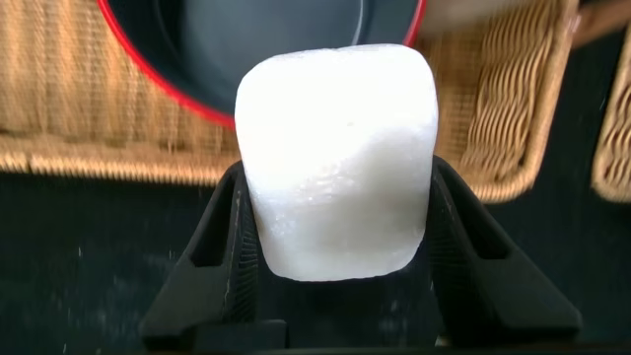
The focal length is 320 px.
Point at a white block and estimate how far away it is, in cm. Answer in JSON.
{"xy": [336, 113], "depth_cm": 8.5}
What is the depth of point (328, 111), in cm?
8.5
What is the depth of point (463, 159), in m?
0.23
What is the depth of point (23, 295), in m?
0.22
